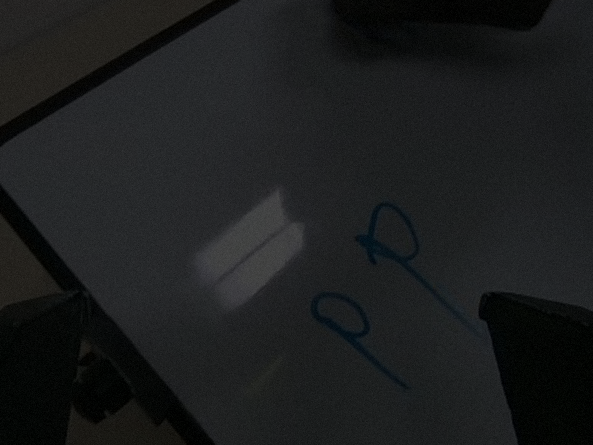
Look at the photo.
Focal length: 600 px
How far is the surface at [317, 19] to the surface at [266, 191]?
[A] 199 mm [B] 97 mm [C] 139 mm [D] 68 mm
D
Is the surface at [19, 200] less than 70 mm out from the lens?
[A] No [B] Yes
A
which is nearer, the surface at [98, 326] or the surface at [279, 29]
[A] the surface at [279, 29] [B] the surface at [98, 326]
B
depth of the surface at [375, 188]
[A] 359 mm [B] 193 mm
B
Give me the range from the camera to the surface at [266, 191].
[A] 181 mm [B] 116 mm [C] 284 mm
A
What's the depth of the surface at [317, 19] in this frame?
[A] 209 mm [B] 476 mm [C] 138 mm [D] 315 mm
A
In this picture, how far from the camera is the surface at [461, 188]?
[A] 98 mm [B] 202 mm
B
